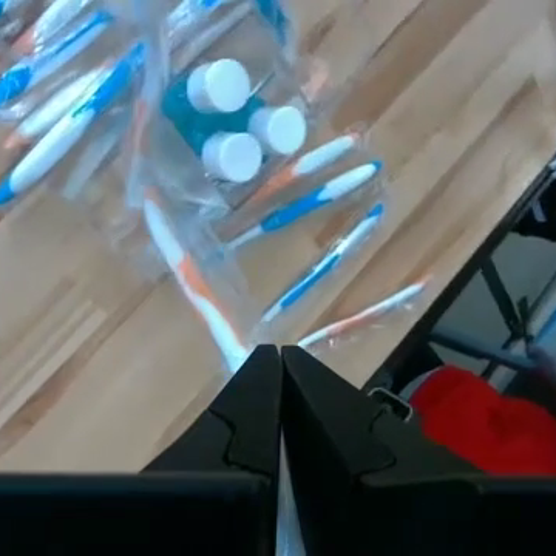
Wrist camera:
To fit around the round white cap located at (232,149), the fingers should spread 2.8 cm.
